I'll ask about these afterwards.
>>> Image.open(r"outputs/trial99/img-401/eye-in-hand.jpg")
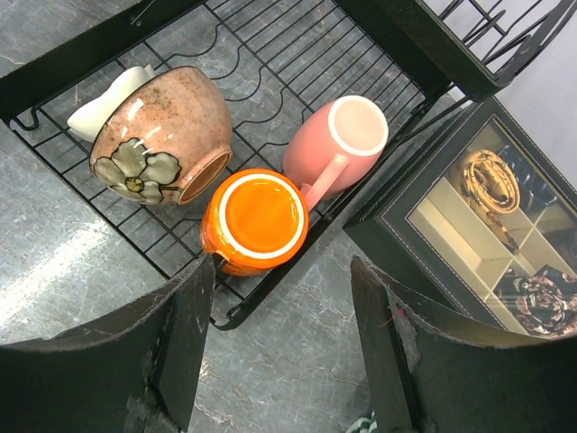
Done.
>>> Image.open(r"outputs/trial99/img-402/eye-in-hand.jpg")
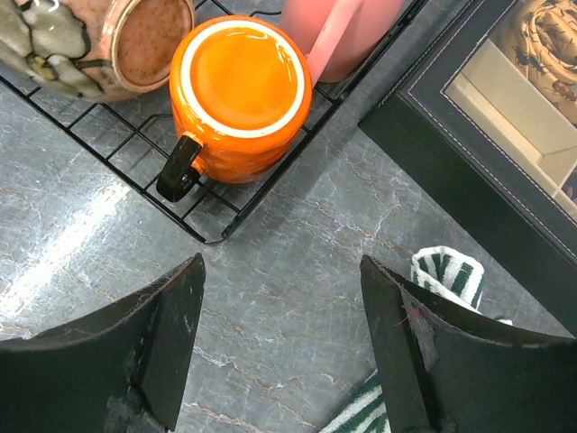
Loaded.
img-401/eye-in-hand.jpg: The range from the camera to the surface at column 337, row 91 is 45.7 cm.
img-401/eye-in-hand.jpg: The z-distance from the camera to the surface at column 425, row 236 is 36.3 cm.
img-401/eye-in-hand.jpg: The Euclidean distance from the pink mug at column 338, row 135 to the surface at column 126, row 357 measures 26.2 cm.
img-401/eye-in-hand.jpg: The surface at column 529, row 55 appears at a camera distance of 20.7 cm.
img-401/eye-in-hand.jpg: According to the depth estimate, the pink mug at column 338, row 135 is 30.0 cm from the camera.
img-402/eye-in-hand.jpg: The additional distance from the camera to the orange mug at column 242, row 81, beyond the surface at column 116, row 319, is 11.8 cm.
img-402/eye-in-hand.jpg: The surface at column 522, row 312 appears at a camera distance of 34.5 cm.
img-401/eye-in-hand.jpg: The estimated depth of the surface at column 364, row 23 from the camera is 47.4 cm.
